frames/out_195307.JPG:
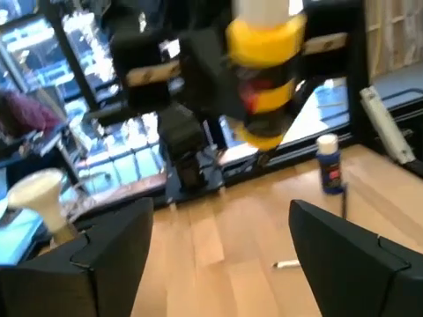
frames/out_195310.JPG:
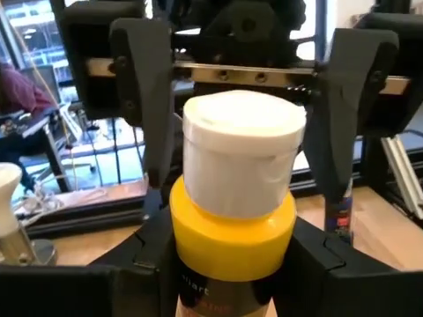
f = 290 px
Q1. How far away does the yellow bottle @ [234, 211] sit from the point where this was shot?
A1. The camera is 0.065 meters from the yellow bottle @ [234, 211].

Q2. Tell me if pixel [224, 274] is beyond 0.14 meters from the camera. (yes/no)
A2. No.

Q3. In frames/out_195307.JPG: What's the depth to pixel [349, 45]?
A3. It's roughly 0.225 meters from the lens.

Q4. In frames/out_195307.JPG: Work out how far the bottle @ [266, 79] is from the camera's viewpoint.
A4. 0.142 meters.

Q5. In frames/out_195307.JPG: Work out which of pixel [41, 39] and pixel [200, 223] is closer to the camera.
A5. Pixel [200, 223].

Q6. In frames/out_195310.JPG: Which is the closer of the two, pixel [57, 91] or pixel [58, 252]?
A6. It's pixel [58, 252].

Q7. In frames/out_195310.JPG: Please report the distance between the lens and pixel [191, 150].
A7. Pixel [191, 150] sits about 0.064 meters away.

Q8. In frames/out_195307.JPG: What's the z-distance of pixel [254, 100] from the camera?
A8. About 0.152 meters from the camera.

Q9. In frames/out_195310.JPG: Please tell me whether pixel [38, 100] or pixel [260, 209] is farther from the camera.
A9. Probably pixel [38, 100].

